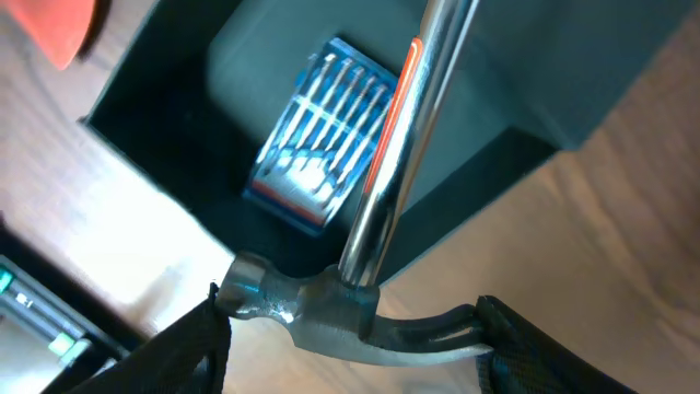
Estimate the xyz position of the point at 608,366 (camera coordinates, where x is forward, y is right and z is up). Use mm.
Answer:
(321, 240, -156)

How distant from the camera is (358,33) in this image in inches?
9.50

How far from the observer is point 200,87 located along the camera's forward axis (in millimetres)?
264

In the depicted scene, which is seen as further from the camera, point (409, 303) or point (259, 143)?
point (409, 303)

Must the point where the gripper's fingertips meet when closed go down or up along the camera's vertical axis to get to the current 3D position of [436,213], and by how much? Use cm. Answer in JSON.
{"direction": "up", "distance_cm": 2.3}

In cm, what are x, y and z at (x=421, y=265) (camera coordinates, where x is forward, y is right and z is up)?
(30.2, 6.4, -5.9)

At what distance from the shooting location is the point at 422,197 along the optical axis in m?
0.279

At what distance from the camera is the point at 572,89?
172 millimetres

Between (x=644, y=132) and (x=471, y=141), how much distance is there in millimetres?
120

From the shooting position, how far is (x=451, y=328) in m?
0.089

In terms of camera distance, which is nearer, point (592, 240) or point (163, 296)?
point (592, 240)

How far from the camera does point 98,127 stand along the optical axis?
0.678ft

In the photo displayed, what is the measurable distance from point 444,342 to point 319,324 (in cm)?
3.1

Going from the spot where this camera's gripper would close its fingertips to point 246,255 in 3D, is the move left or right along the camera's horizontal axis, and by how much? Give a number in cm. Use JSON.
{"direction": "left", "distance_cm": 2.6}

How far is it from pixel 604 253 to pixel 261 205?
0.278m

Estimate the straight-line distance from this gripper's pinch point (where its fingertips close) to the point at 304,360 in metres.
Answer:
0.290

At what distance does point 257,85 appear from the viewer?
0.260 metres

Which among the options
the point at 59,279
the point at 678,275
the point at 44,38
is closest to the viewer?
the point at 44,38

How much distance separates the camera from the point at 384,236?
0.086 meters

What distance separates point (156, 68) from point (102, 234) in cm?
18.5

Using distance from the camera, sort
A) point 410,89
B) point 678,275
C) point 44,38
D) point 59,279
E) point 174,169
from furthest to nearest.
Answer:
point 59,279
point 678,275
point 44,38
point 174,169
point 410,89

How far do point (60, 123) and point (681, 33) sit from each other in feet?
1.492

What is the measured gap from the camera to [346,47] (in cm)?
24.2

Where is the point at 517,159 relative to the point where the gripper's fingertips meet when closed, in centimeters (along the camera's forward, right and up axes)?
(11.4, 10.1, 5.6)

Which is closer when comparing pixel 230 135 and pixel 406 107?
pixel 406 107

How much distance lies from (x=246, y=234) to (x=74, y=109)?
0.585ft

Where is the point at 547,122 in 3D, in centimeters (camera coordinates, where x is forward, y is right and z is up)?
(17.4, 9.9, 3.6)
